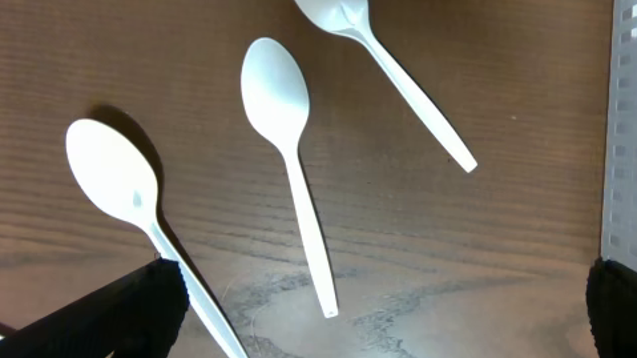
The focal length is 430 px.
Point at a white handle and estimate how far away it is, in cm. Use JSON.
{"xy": [305, 212], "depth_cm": 25.5}
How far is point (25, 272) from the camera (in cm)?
24.3
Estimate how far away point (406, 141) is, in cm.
26.0
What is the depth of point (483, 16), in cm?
26.3
